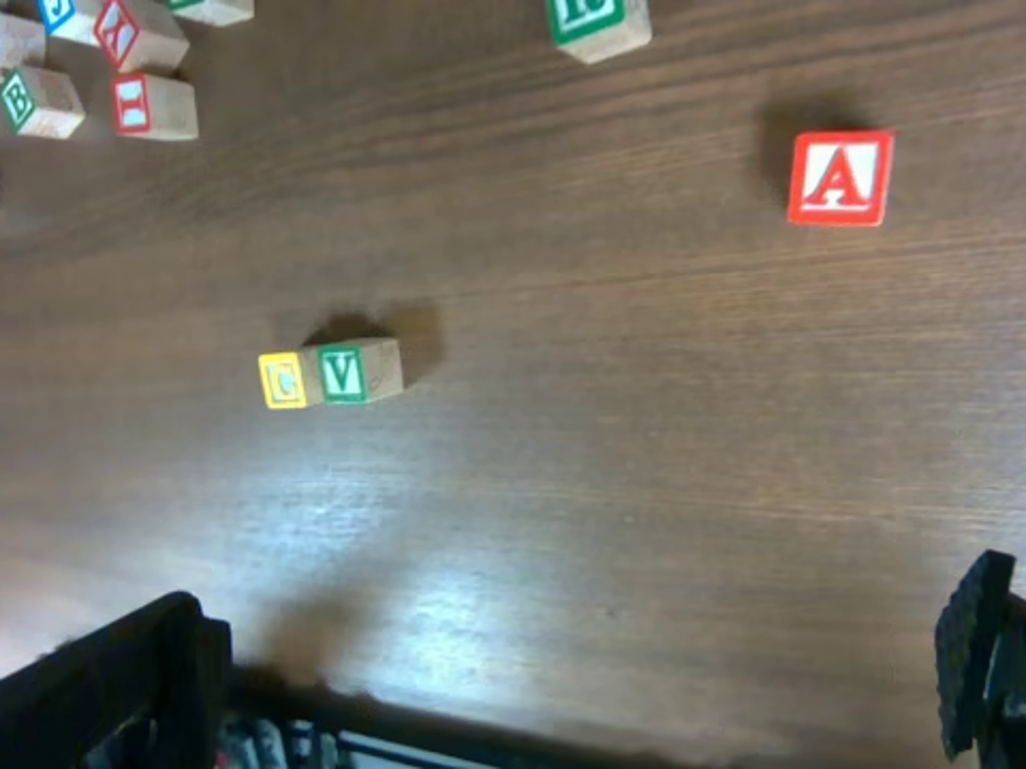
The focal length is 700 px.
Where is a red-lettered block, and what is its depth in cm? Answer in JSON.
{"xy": [152, 99], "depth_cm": 38.2}
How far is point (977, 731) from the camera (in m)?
0.085
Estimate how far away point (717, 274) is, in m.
0.291
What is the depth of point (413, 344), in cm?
36.9
